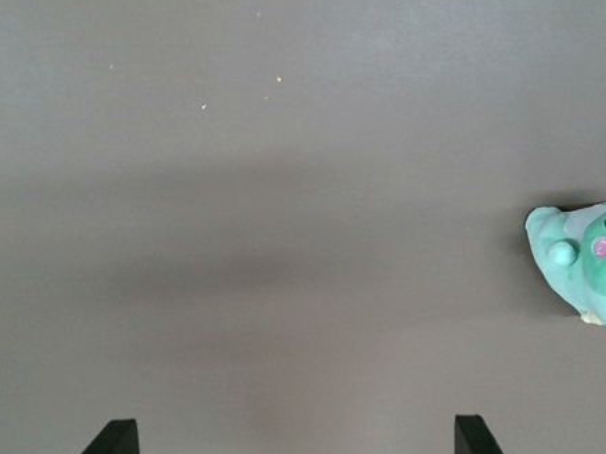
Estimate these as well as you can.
Measured from the camera, pixel column 118, row 36 is 53.7 cm away.
Measured from the camera, pixel column 298, row 283 is 58.7 cm away.
Measured from the camera, pixel column 195, row 361 is 62.1 cm away.
